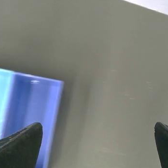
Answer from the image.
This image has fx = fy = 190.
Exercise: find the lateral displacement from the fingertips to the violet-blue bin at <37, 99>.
left: 118 mm
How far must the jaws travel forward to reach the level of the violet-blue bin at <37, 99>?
150 mm
